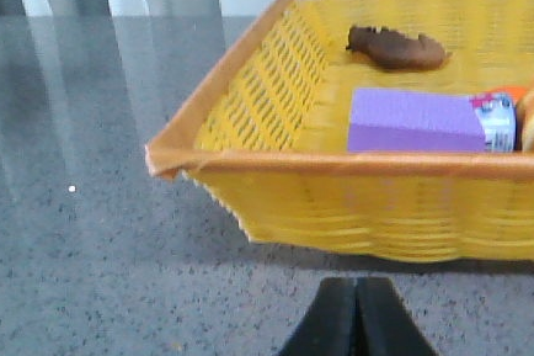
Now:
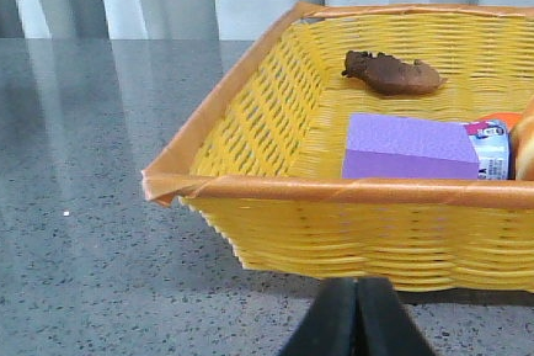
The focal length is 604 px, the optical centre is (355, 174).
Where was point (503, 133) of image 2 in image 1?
[509, 106]
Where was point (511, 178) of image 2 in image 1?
[517, 150]
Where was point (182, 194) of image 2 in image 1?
[186, 168]
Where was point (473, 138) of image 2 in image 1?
[478, 111]
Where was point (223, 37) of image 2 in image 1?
[225, 13]
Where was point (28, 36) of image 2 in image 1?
[30, 14]
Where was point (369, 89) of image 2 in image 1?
[373, 63]
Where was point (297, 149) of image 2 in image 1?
[301, 124]
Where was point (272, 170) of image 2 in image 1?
[276, 144]
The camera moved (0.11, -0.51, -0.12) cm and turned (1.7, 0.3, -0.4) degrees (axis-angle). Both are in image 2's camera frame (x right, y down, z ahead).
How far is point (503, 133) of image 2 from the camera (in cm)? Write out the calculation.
In image 1: (509, 106)
Lens distortion: small
With the camera's turn undone = (509, 106) rotated by (-1.7, -0.3, 0.4) degrees = (506, 125)
Shift in y = 125 − 133 = -8 px, too small to triangulate
Depth ≈ 33.8 cm
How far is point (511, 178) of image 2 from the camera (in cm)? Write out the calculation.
In image 1: (517, 150)
Lens distortion: small
With the camera's turn undone = (517, 150) rotated by (-1.7, -0.3, 0.4) degrees = (514, 169)
Shift in y = 169 − 178 = -9 px, too small to triangulate
Depth ≈ 33.6 cm
